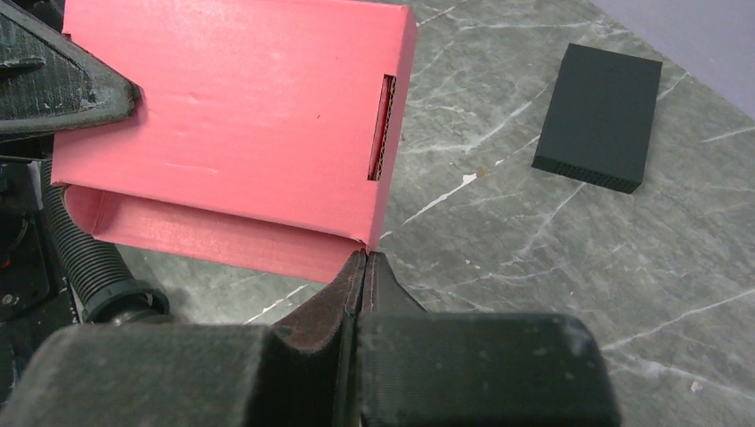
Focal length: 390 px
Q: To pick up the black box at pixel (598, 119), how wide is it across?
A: Approximately 10.0 centimeters.
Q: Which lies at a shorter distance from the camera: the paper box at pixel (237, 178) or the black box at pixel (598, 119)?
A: Pretty sure it's the paper box.
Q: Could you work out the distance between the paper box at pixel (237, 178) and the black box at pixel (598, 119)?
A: I get 38.6 centimeters.
